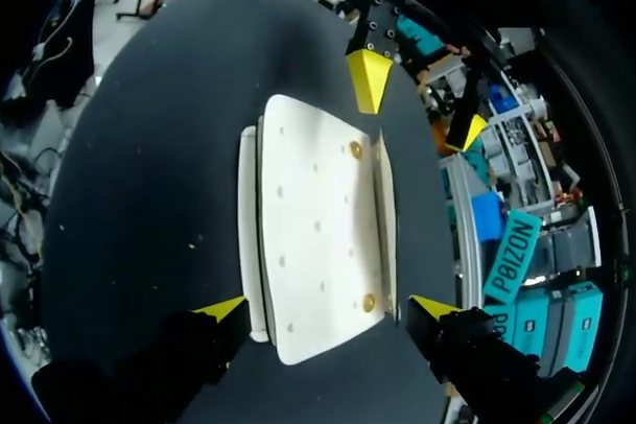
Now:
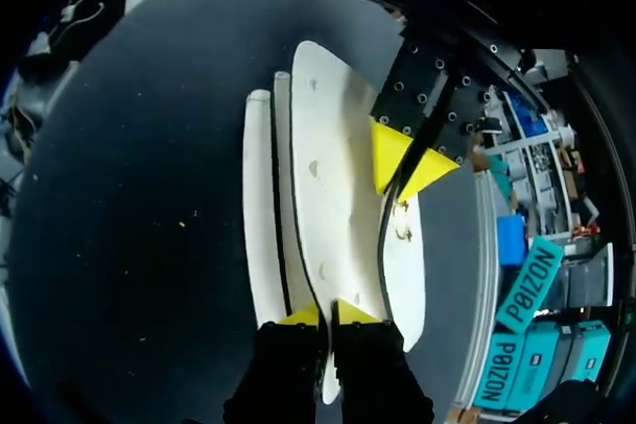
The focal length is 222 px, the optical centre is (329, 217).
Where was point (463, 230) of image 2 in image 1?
[430, 215]
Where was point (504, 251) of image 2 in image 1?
[483, 228]
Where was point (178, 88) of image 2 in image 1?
[168, 139]
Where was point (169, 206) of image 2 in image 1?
[181, 233]
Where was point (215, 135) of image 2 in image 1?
[205, 174]
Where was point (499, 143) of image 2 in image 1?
hidden
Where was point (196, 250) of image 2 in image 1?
[206, 262]
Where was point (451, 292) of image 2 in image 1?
[425, 273]
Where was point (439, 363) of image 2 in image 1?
hidden
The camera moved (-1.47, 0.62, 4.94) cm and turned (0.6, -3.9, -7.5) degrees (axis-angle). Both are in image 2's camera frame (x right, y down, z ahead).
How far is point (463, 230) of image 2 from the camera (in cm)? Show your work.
Same point in image 1: (430, 215)
Lens distortion: too large to triangulate
Estimated depth ≈ 36.4 cm
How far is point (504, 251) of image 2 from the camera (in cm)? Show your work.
Same point in image 1: (483, 228)
Lens distortion: too large to triangulate
Estimated depth ≈ 63.2 cm
